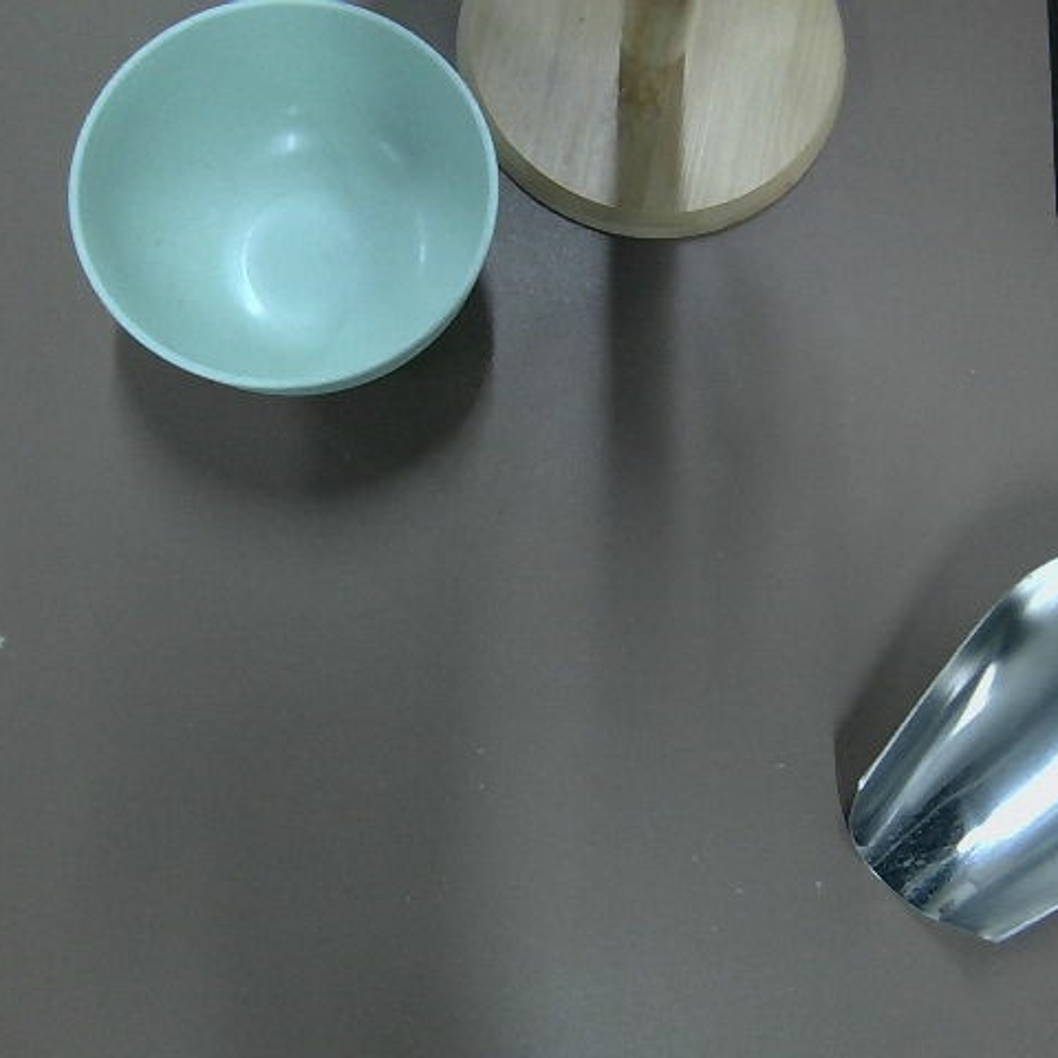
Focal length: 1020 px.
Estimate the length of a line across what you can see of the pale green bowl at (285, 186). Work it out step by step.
True size ≈ 13.3 cm
Opposite edges: (69, 197), (497, 197)
Apparent size = 497 - 69 = 428 px
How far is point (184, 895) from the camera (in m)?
0.341
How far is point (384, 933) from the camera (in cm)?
34.3
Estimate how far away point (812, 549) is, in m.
0.372
